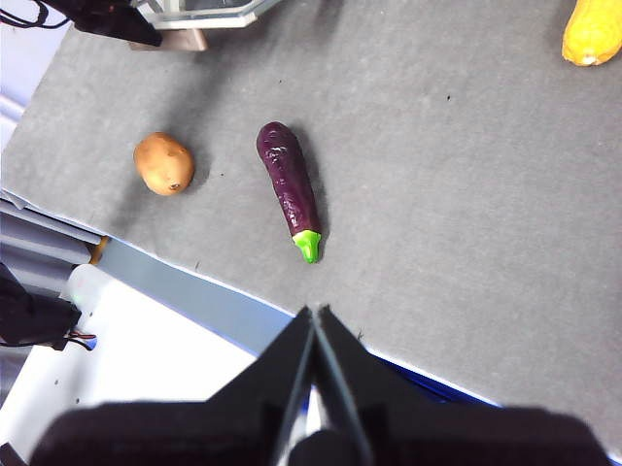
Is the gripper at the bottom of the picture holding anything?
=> No, it doesn't appear to be holding anything.
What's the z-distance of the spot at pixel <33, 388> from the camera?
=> 57.2 cm, roughly.
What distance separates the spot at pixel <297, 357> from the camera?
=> 9.7 cm or so.
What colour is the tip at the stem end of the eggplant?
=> It is bright green.
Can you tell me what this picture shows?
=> A gripper is seen over a grey surface with a purple eggplant, a round brown potato-like item and part of a bumpy yellow item on it, with other equipment along the left side.
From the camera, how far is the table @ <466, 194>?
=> I'd estimate 39.6 cm.
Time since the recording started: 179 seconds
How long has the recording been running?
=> 179 seconds
